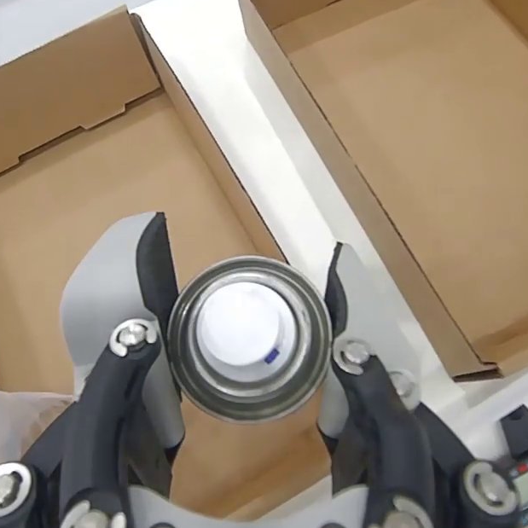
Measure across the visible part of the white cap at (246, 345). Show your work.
Actual size ≈ 2.6 cm
Edges: (246, 281), (246, 382)
Apparent size = 382 - 281 = 101 px
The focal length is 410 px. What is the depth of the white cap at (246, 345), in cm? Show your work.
Distance = focal length × actual size / apparent size = 410 × 2.6 / 101 = 10.6 cm
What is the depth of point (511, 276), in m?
0.266
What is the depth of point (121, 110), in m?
0.326
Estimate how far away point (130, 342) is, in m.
0.095
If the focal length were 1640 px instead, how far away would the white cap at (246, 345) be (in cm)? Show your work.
Distance = focal length × actual size / apparent size = 1640 × 2.6 / 101 = 42.2 cm
